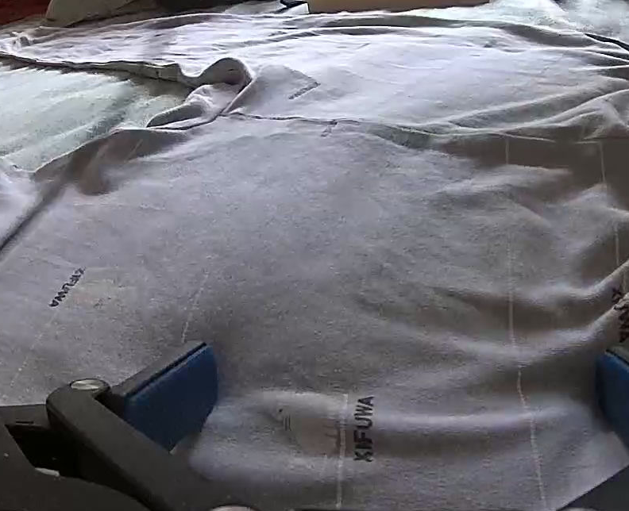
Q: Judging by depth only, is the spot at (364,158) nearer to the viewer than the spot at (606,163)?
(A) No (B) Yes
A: A
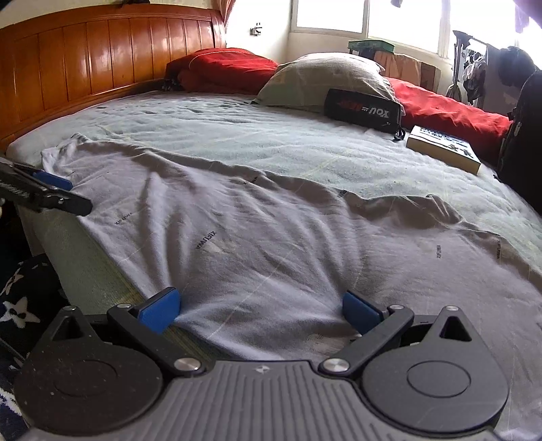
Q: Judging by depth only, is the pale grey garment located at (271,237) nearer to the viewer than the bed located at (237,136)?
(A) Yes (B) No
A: A
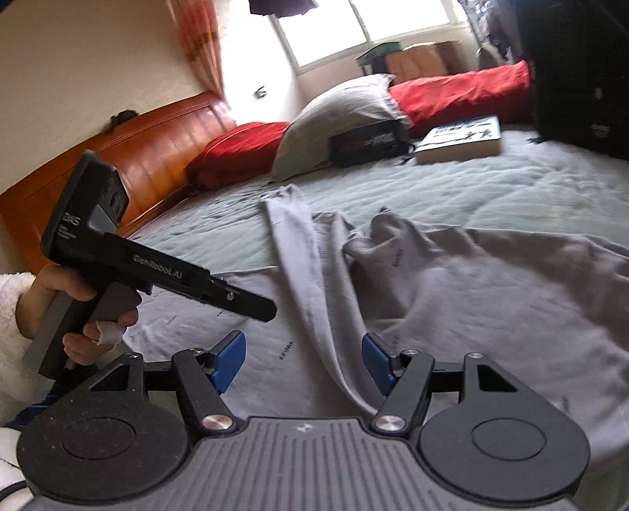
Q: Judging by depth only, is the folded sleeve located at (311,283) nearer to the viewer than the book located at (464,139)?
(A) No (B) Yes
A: B
